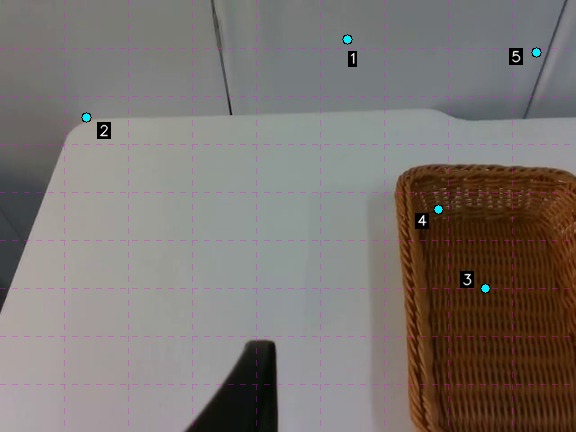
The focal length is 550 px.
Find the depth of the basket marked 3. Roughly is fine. 54 cm
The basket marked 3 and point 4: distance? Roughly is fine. 10 cm
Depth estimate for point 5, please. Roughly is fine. 67 cm
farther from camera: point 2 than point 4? yes
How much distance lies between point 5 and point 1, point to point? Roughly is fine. 23 cm
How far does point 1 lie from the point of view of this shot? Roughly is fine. 65 cm
